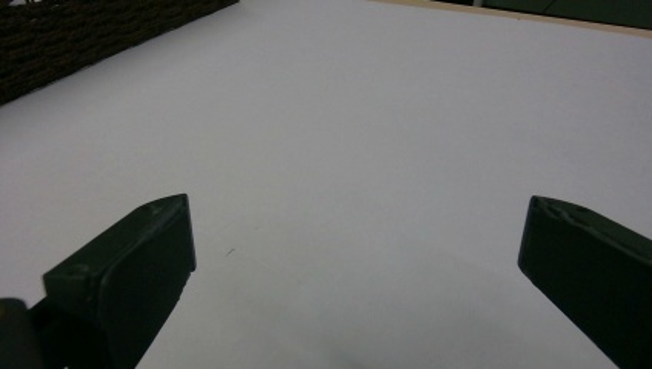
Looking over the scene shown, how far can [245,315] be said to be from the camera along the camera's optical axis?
0.498 ft

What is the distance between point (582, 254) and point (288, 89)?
0.822ft

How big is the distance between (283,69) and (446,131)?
16.1 centimetres

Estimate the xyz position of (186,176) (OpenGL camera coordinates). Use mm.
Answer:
(-90, 5, -217)

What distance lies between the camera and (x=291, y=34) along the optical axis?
0.367 m

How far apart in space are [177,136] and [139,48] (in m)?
0.185

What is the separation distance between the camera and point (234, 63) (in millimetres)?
324

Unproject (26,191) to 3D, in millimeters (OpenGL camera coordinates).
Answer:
(-191, -5, -213)

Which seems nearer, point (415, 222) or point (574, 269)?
point (574, 269)

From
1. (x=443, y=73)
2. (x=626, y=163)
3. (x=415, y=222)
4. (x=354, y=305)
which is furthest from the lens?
(x=443, y=73)

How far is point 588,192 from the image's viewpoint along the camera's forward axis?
0.193 m

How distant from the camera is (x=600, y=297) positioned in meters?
0.069

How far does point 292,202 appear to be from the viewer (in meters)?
0.198

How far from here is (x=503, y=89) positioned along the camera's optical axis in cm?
27.2

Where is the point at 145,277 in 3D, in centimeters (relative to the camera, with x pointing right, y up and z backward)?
(-3.6, -1.9, -6.6)

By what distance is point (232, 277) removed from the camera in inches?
6.51

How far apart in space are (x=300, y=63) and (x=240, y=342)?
0.829 feet

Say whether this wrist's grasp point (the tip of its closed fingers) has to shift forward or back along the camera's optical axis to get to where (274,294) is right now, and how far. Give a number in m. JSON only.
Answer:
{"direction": "forward", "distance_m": 0.046}

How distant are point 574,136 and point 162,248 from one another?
0.866 ft

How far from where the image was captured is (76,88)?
0.305 m

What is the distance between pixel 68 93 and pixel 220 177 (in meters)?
0.201

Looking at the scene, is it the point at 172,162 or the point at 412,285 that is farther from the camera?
the point at 172,162

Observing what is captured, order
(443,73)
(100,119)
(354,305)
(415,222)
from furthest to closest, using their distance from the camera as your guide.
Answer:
1. (443,73)
2. (100,119)
3. (415,222)
4. (354,305)

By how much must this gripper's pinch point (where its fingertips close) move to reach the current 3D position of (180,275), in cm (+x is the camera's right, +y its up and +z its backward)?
(-4.4, -1.6, 3.3)

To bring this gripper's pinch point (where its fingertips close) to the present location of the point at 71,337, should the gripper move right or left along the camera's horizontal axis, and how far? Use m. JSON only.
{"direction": "left", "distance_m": 0.050}

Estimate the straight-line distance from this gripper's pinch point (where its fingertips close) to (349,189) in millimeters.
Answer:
90
